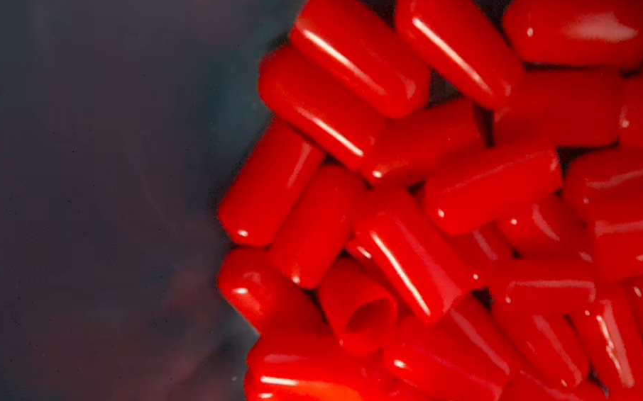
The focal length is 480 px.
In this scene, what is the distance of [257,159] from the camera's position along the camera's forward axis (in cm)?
9.6

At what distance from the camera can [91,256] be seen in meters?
0.076

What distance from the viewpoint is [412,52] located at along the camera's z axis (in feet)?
0.268

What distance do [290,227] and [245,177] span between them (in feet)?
0.039

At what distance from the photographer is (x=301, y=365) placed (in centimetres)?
9.5

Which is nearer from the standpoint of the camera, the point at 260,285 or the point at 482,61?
the point at 482,61

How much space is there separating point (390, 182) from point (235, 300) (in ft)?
0.129

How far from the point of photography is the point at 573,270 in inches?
3.03

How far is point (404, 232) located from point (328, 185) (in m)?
0.019

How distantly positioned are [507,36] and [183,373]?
3.26 inches

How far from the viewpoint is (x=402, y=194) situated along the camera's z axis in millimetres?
84

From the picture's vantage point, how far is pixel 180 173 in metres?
0.090

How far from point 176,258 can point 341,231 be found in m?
0.029

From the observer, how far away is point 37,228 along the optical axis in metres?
0.068

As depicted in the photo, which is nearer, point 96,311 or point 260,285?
point 96,311

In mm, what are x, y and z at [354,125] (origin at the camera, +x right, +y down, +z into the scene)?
(7, -12, 88)

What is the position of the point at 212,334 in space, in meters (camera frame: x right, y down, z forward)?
(-0.021, 0.026, 0.105)

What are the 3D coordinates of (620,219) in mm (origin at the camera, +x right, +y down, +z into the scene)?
(50, 3, 71)

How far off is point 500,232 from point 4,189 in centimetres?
7.2

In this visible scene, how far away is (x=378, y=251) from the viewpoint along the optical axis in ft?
0.277
